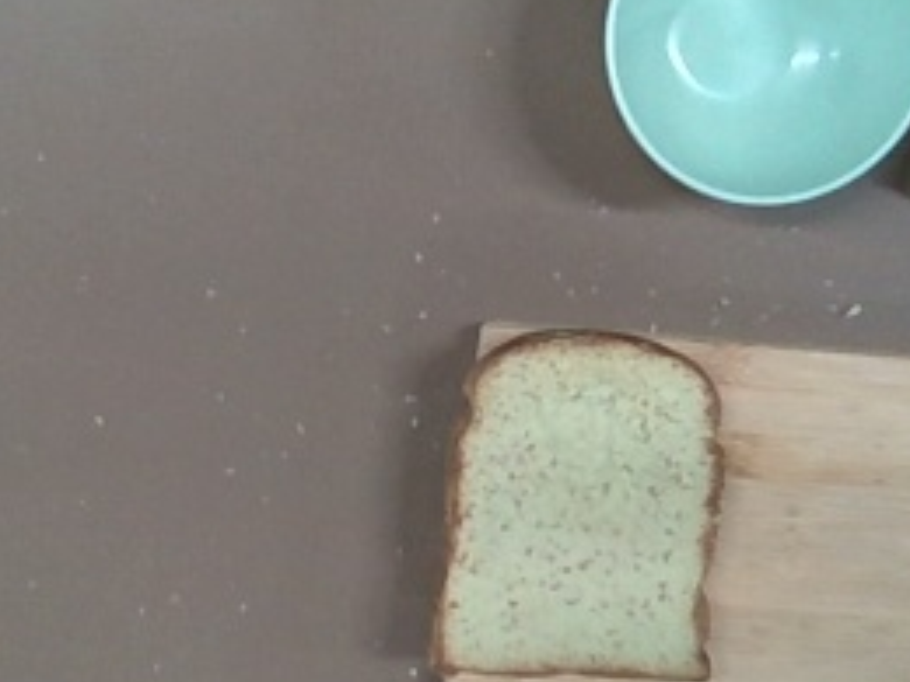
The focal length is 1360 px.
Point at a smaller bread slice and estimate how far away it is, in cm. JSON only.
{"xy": [586, 463], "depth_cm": 53.2}
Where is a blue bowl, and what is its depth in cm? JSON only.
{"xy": [771, 26], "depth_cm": 51.6}
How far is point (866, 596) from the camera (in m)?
0.56
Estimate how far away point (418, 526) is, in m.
0.57
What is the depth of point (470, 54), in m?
0.53
